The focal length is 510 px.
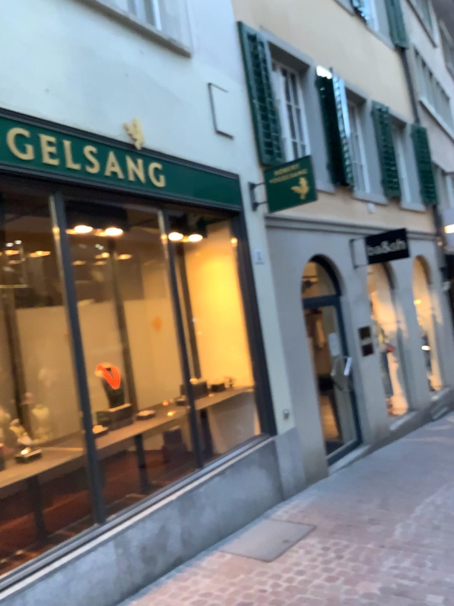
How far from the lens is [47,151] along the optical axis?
3.28 metres

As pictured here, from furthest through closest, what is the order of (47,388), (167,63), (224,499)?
(167,63) > (224,499) > (47,388)

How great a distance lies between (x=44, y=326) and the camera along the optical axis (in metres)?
3.82

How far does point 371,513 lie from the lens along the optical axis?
453cm

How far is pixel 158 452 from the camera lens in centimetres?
464

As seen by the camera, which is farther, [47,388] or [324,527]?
[324,527]

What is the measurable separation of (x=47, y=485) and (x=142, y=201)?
2523 millimetres

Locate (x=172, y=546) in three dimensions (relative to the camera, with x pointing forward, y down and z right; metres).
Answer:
(3.65, 1.80, -0.38)

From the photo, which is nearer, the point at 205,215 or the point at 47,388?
the point at 47,388

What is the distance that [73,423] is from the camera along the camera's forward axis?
13.3 feet

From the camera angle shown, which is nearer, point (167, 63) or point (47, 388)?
point (47, 388)

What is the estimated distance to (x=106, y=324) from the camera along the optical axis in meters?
4.33

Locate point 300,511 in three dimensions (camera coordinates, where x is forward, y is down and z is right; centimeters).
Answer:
(477, 202, 70)

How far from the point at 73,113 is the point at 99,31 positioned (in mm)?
809

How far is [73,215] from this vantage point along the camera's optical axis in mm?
3502

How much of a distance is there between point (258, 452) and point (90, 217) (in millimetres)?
2670

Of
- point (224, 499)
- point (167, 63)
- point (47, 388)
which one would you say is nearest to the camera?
point (47, 388)

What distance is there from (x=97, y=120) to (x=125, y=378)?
199 cm

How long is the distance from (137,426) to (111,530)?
0.81 metres

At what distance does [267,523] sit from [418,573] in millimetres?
1517

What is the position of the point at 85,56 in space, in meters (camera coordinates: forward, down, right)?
(3.65, -1.72, -1.01)

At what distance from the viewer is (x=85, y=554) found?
3.03 meters

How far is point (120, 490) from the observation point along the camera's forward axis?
4.28 metres
